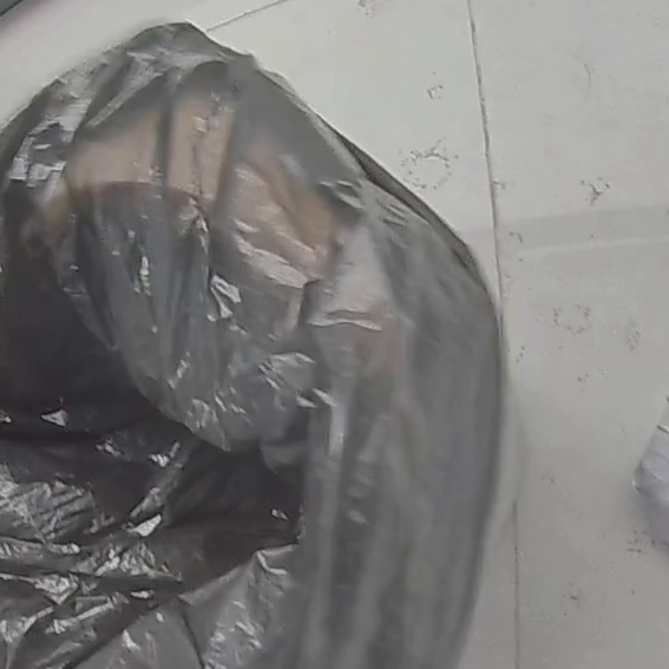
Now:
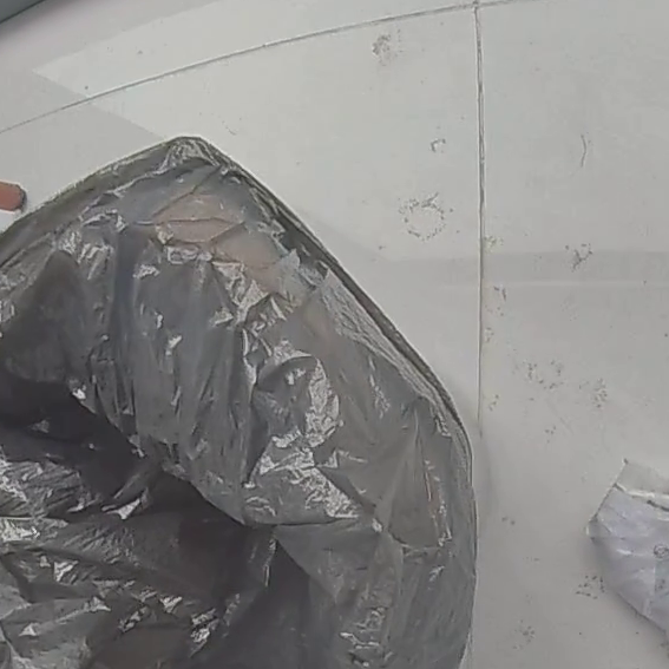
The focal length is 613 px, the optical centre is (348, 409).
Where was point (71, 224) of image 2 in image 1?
moved
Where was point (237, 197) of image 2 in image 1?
moved
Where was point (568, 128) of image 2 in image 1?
[570, 58]
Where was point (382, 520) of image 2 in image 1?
moved
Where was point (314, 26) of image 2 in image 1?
out of view
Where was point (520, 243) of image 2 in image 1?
[533, 183]
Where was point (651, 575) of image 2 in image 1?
out of view
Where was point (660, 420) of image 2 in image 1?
out of view
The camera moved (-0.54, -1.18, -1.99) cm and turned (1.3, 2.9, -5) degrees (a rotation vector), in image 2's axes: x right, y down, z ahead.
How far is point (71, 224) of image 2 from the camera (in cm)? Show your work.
Match in image 1: it moved, so can't triangulate
Depth by eye ≈ 19.5 cm
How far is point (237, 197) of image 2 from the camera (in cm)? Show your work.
Match in image 1: it moved, so can't triangulate
Depth by eye ≈ 19.3 cm
